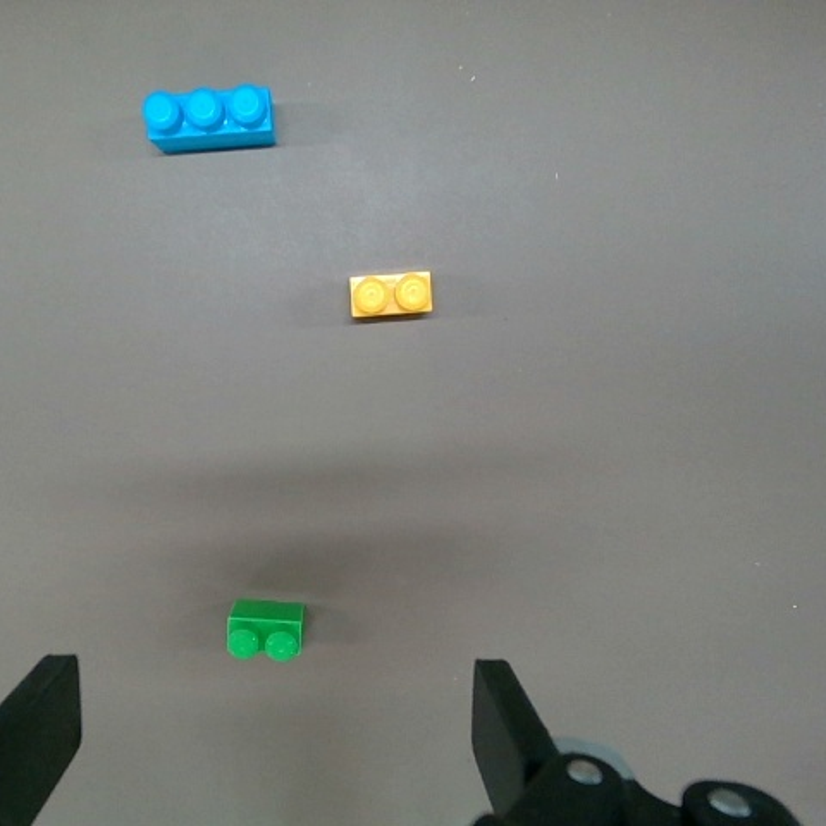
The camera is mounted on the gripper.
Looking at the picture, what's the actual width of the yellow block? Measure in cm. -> 3.4
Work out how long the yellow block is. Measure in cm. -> 6.4
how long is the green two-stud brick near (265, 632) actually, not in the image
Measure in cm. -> 6.6
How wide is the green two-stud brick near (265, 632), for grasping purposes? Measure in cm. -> 4.6
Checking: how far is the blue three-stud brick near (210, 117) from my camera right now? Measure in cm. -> 49.0
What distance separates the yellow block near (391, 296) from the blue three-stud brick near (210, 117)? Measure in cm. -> 18.9
